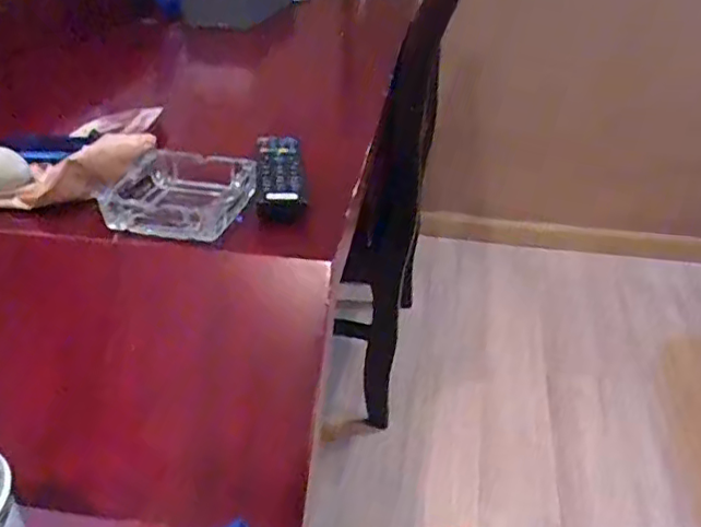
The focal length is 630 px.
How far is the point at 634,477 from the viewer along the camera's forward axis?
1381mm

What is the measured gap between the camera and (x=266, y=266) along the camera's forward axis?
0.512 m

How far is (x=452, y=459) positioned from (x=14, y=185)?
107.6 centimetres

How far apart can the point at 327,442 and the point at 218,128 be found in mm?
681

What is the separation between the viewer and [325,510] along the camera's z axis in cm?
135.4

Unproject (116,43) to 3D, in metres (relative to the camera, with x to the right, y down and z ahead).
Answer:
(-0.406, -0.382, 1.101)

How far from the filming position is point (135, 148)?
21.11 inches

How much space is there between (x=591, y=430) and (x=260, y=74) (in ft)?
3.400

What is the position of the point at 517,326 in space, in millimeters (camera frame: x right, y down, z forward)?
(367, 138, 1398)

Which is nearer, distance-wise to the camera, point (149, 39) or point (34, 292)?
point (34, 292)

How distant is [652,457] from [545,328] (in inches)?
14.15

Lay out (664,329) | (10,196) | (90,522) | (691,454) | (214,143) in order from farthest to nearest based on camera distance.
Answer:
(664,329) > (691,454) > (214,143) > (10,196) > (90,522)

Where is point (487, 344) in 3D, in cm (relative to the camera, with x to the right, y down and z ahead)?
(29.5, 17.5, 136.5)

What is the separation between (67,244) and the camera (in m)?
0.523

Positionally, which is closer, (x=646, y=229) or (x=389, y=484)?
(x=389, y=484)

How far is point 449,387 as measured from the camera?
1.351 m

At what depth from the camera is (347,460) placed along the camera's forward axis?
1.356 meters

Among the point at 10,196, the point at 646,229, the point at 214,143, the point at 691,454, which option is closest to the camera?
the point at 10,196

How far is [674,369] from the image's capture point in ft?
5.070

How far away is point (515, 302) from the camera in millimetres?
1463

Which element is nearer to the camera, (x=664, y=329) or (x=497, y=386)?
(x=497, y=386)

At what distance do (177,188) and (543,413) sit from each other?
1.085 m

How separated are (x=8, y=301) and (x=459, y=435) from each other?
1039mm
